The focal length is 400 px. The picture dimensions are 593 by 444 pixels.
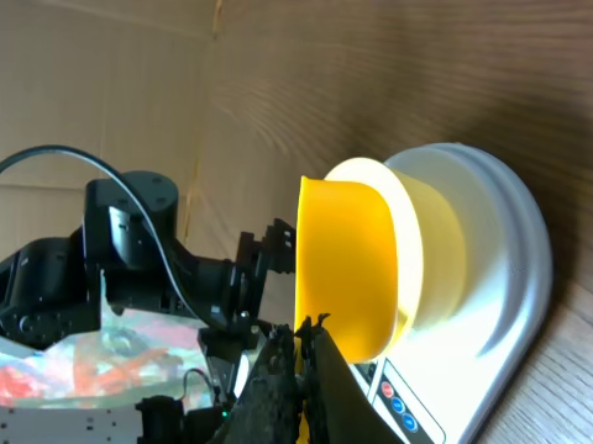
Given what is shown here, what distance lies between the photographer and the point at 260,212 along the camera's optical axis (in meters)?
0.597

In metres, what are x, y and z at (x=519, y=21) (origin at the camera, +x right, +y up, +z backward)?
(0.134, 0.121, -0.241)

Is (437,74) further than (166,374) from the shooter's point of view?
No

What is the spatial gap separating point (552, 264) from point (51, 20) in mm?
928

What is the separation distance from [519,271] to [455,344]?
0.186ft

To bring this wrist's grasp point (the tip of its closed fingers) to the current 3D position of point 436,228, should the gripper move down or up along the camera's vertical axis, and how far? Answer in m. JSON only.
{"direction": "up", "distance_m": 0.031}

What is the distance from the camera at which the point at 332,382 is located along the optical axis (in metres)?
0.069

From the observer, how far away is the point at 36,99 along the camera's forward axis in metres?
0.809

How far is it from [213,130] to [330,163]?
1.659 feet

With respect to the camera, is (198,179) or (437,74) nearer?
(437,74)

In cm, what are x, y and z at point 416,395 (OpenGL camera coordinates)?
(8.2, -11.9, -27.5)

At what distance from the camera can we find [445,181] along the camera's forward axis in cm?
23.7

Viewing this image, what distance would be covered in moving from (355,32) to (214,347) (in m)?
0.321

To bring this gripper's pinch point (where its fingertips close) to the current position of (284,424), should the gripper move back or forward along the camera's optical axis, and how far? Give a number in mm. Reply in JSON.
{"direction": "back", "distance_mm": 28}

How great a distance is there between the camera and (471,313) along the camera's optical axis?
0.220 metres

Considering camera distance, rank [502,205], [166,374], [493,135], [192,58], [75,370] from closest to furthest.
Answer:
[502,205] < [493,135] < [192,58] < [75,370] < [166,374]

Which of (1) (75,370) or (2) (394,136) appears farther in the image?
(1) (75,370)

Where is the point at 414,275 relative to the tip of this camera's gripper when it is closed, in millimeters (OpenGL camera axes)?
(58, 9, -97)

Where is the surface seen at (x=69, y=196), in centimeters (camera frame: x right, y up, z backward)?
(-53.1, 6.0, -92.1)

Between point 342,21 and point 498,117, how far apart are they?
0.233 m

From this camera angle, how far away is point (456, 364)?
24.3 centimetres

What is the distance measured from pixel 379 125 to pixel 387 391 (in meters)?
0.220

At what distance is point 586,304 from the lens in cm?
20.3

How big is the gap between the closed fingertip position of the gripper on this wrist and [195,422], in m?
0.563

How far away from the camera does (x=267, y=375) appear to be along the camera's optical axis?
0.237 feet

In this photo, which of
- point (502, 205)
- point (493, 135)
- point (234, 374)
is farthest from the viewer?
point (234, 374)

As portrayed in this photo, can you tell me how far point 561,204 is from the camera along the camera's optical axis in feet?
0.706
